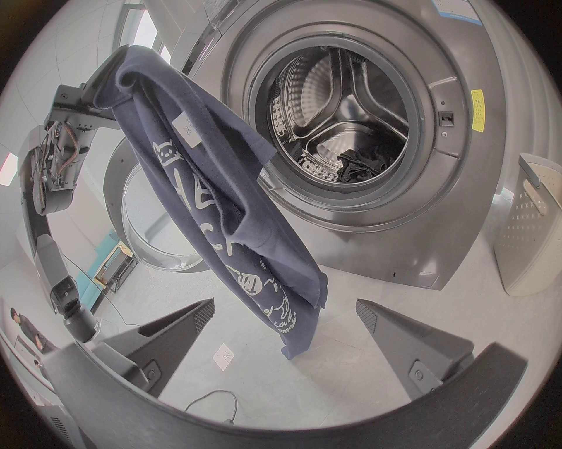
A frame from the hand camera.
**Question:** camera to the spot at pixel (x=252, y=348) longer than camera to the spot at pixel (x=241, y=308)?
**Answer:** Nope.

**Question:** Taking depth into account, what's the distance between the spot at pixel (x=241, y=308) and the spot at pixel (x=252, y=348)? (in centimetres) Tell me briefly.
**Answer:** Roughly 18.4 centimetres.

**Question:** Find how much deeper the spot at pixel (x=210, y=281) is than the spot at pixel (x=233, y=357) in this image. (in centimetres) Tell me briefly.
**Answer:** Estimated 36.3 centimetres.

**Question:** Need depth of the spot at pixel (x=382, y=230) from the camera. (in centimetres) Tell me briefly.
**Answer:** 29.1 centimetres, roughly.

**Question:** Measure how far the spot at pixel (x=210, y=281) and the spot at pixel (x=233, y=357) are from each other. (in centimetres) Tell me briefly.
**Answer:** Roughly 45.9 centimetres.

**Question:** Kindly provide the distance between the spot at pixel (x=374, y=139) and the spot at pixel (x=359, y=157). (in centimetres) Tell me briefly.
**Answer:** Looks like 14.0 centimetres.

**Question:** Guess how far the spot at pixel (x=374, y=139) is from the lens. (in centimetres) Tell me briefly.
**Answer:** I'd say 40.5 centimetres.

